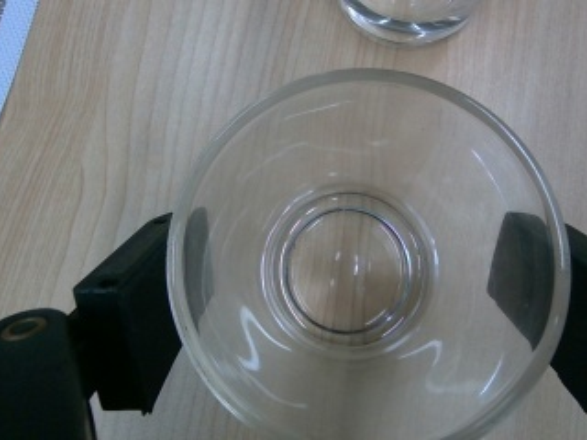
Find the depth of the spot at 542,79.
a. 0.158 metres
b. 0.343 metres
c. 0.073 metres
a
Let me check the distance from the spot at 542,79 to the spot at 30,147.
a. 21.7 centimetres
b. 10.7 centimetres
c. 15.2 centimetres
a
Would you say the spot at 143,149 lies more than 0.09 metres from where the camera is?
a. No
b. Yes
b
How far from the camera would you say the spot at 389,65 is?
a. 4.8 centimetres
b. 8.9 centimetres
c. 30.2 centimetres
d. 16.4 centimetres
d
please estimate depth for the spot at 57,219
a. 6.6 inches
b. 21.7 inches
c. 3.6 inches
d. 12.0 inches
a
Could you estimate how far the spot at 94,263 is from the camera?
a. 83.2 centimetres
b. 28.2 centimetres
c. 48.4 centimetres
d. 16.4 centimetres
d
